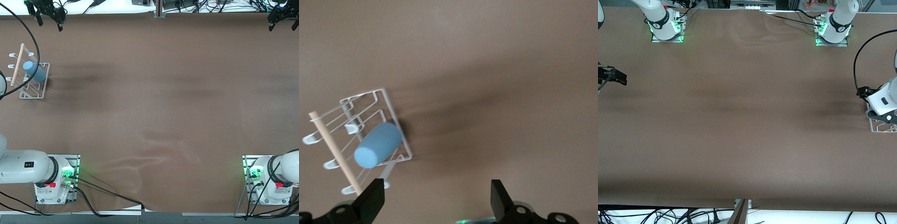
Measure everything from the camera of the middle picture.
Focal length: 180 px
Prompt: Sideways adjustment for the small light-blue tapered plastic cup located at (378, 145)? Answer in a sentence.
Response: The side offset from the fingertips to the small light-blue tapered plastic cup located at (378, 145) works out to 15.0 centimeters to the left.

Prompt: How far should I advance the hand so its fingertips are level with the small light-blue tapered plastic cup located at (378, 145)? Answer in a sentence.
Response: Counting only the direction the gripper points, the small light-blue tapered plastic cup located at (378, 145) is ahead of the jaw tips by 23.6 centimeters.

